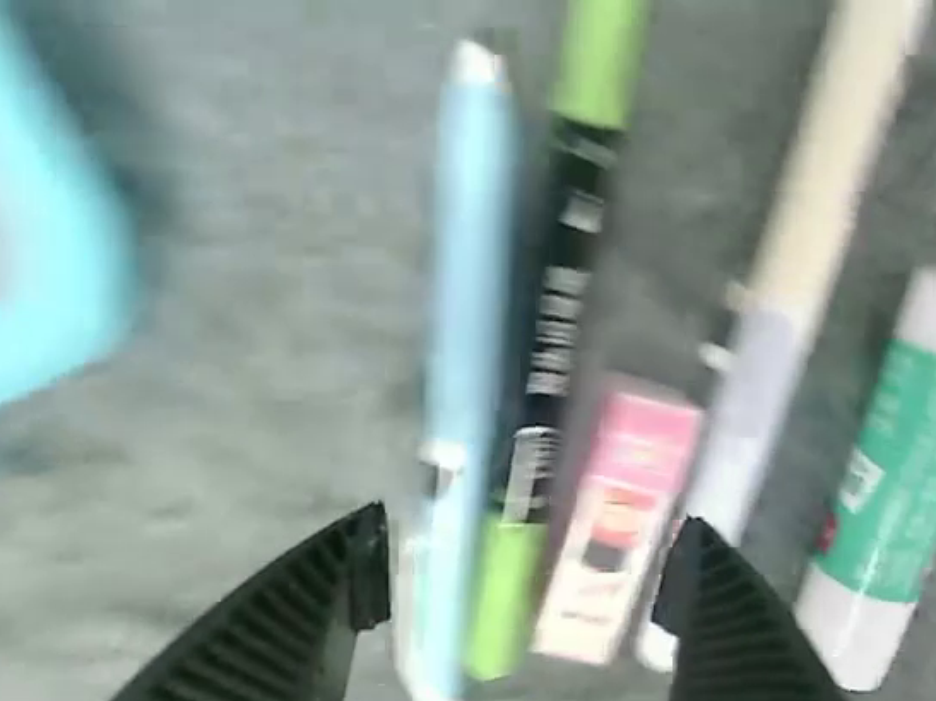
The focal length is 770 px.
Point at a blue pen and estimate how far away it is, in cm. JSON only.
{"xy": [476, 153], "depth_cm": 13.4}
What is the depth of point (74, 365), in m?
0.153
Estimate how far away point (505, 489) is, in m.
0.154
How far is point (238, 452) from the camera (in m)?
0.160
